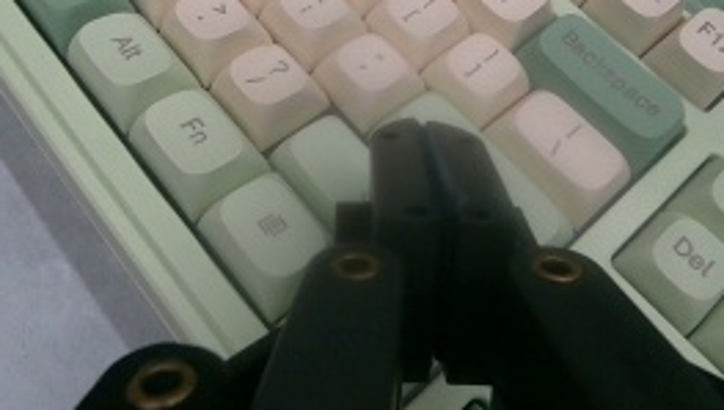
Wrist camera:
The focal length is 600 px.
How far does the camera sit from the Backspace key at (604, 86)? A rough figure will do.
123 mm
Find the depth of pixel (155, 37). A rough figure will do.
118 mm
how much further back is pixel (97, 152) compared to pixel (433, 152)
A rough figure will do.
22 mm
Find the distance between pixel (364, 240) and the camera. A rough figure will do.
85 mm
